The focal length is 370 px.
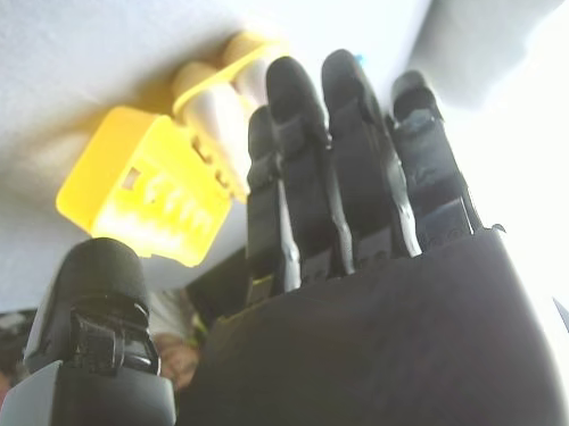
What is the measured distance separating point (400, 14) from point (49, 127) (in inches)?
14.62

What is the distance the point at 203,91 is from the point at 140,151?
5.7 cm

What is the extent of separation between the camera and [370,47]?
17.07 inches

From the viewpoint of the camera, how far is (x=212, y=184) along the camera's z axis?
0.349m

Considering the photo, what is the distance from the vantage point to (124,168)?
23.6 cm

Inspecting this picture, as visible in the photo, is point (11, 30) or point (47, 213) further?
point (47, 213)

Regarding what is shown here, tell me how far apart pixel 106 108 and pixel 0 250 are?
0.142 m

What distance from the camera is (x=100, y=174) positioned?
23.9 cm

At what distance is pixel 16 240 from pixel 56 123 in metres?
0.115

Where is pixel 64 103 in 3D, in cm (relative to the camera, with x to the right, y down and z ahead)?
(-12.8, -6.4, 23.0)

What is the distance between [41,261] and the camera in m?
0.342

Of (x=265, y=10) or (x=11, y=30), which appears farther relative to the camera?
(x=265, y=10)

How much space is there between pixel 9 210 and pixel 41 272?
106 mm

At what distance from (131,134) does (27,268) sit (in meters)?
0.181

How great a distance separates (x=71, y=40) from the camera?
20.3 cm

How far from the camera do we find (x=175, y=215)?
330 millimetres

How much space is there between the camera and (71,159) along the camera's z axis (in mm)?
269

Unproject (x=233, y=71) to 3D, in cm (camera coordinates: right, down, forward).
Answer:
(-3.4, -9.8, 26.4)

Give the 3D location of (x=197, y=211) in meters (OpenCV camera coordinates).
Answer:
(-0.080, -0.001, 0.355)

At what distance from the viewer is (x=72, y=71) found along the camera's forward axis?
0.711ft

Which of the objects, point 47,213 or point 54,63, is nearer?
point 54,63
